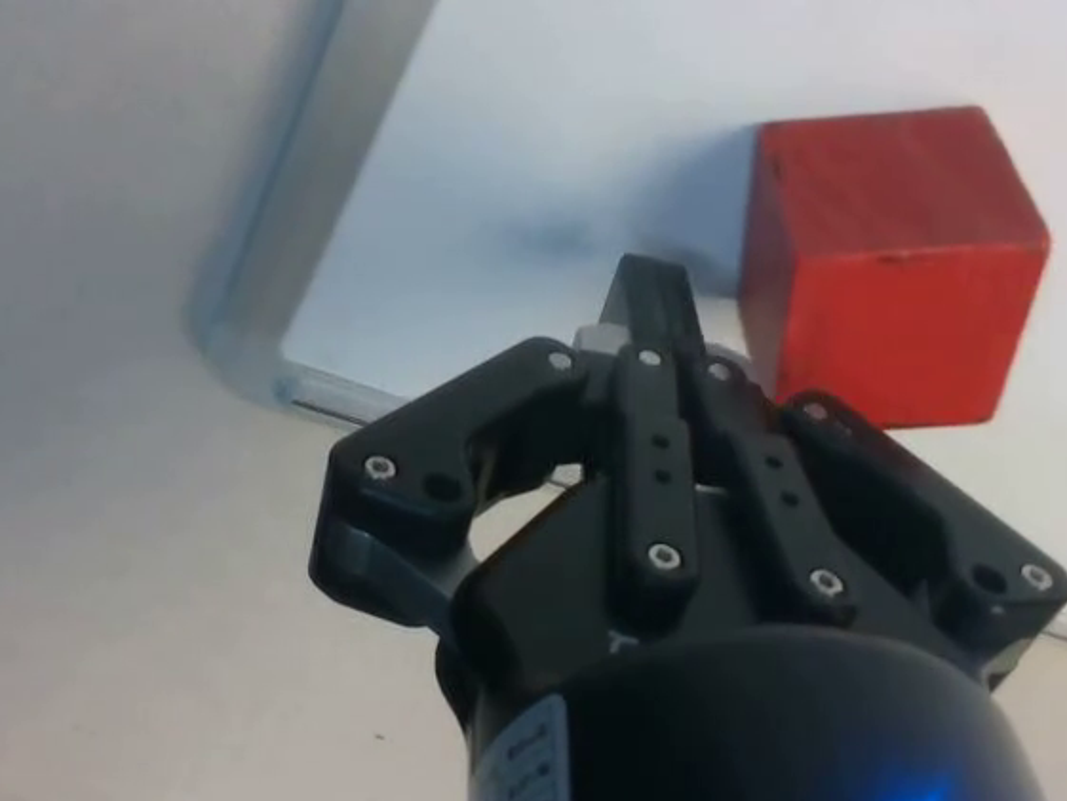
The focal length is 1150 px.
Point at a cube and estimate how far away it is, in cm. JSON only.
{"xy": [891, 261], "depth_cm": 22.1}
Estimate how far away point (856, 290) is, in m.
0.226
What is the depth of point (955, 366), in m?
0.240
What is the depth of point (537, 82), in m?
0.251
